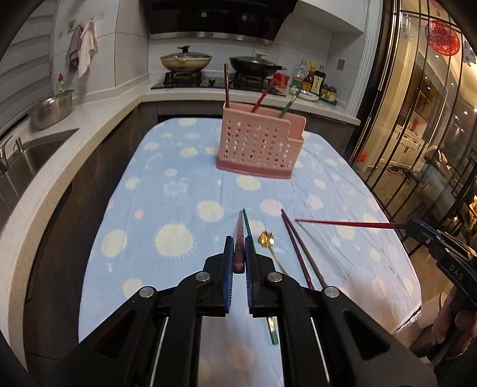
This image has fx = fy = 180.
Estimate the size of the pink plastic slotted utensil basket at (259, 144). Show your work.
Physical size ~ 16.0 cm
Opposite edges: (256, 175), (265, 107)
Apparent size = sqrt((265 - 256)**2 + (175 - 107)**2) = 69 px
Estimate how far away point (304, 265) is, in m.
0.268
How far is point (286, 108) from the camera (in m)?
0.376
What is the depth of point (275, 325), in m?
0.193
